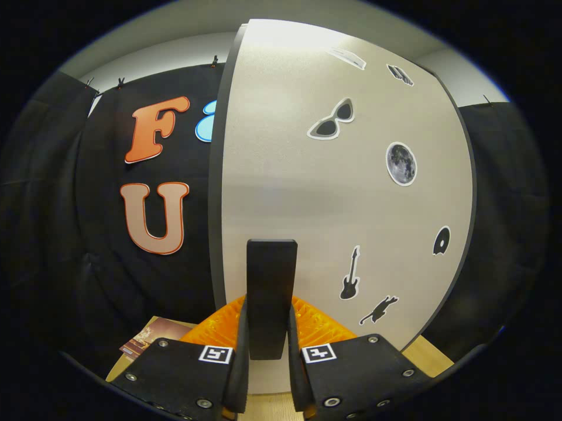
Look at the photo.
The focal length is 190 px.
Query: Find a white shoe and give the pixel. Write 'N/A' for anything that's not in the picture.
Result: N/A
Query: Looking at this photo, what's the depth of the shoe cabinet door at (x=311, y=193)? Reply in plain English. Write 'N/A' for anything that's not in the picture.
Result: That's 15.3 cm.
